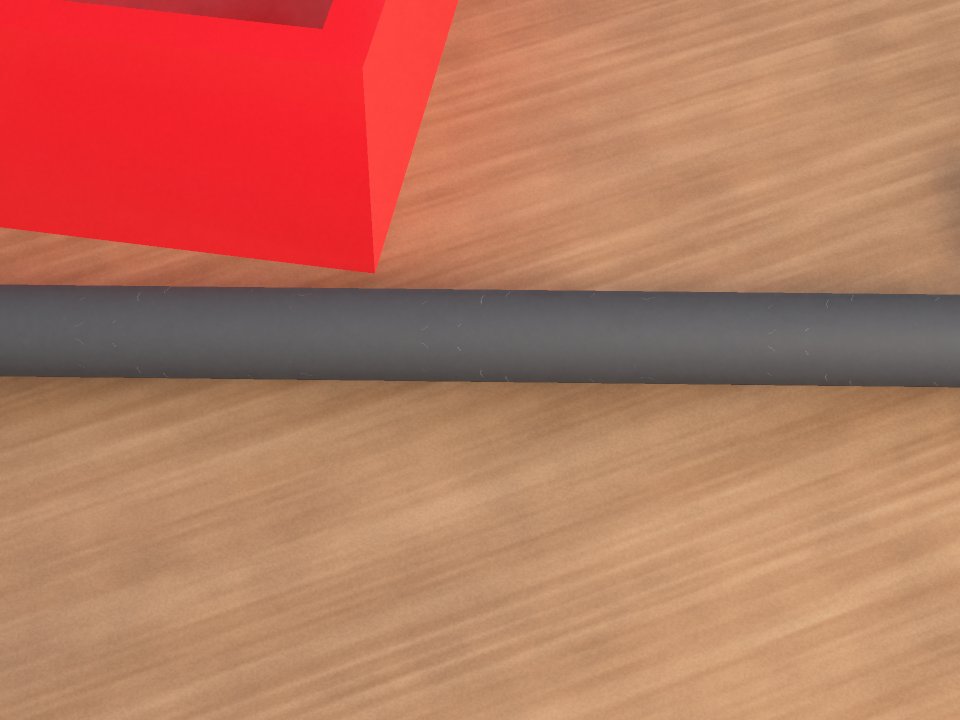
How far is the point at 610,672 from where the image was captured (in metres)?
0.56

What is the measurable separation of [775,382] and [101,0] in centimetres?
26.4

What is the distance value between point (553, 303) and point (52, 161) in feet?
0.49

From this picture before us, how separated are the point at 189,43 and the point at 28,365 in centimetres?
9.5

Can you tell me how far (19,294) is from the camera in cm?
61.1

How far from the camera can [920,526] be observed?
1.923 feet

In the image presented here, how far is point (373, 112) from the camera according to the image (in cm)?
61.8

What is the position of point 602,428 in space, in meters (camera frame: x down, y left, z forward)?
(0.018, -0.033, 0.610)

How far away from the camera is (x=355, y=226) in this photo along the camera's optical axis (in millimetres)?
639

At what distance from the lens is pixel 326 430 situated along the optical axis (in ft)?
2.00

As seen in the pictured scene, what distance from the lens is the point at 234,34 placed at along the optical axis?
60.6 cm

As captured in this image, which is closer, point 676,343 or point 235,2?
point 676,343

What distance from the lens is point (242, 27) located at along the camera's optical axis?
60.8 cm

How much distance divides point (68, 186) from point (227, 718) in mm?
177

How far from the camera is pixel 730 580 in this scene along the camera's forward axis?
0.57m

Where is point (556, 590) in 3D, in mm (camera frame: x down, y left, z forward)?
(58, -19, 573)

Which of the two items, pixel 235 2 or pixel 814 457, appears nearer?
pixel 814 457

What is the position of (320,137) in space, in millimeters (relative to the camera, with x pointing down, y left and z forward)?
(-60, 43, 617)

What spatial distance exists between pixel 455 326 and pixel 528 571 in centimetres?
7.0

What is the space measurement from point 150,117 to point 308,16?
0.384 ft

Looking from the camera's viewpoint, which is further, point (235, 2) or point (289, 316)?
point (235, 2)
